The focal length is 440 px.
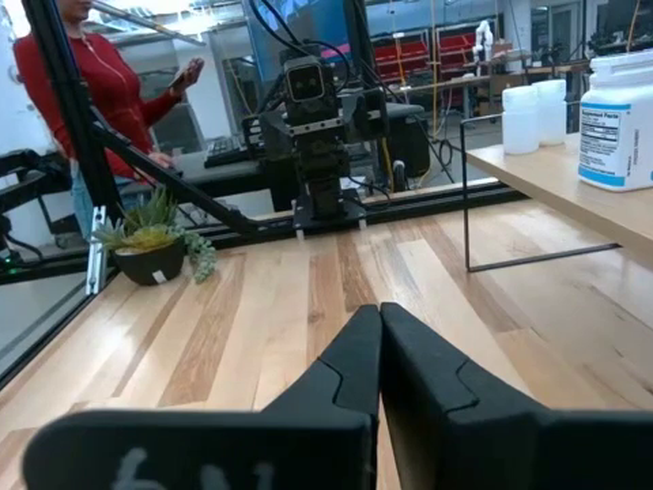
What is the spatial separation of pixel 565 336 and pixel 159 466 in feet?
1.386

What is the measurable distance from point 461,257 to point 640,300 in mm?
206

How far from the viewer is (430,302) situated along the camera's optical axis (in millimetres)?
483

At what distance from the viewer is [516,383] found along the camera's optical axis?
1.129 feet

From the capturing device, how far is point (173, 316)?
0.558 m

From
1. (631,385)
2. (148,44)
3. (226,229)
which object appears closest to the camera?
(631,385)

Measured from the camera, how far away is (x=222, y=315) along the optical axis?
540 millimetres

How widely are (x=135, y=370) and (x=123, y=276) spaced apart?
1.031 feet

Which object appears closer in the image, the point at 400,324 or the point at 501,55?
the point at 400,324

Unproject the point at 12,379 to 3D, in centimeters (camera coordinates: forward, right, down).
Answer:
(48.2, -33.9, 14.5)

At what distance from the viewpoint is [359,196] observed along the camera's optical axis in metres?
0.866

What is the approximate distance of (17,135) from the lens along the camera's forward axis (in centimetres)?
278.6

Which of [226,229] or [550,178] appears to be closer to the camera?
[550,178]

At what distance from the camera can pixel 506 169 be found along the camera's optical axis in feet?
1.266

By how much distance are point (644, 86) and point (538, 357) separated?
0.717 feet

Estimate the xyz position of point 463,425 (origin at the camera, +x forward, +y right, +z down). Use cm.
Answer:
(5.3, 1.7, 2.2)

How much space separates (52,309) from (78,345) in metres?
0.142

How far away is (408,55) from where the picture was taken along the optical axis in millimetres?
3297

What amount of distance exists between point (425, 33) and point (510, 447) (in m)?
3.664

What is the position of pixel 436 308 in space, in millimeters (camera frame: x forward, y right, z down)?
(472, 118, 68)

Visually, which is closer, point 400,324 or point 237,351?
point 400,324

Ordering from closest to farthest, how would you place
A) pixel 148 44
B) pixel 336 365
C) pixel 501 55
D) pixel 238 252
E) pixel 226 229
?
pixel 336 365 → pixel 238 252 → pixel 226 229 → pixel 501 55 → pixel 148 44

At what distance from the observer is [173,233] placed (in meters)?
0.683
